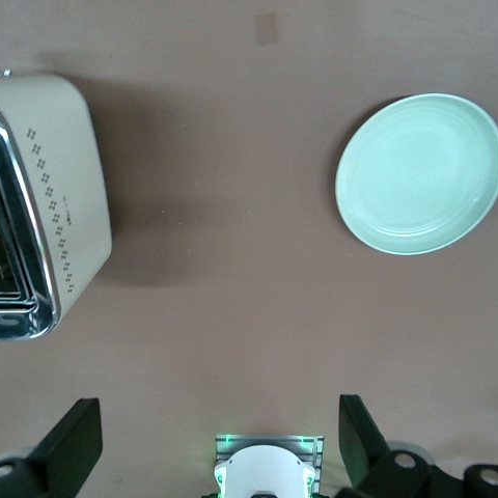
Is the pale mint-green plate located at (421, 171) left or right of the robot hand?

right

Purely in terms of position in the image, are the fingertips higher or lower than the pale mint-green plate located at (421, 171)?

lower

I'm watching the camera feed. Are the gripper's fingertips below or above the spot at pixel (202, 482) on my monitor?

above

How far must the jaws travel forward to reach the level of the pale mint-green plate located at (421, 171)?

approx. 34.2 cm

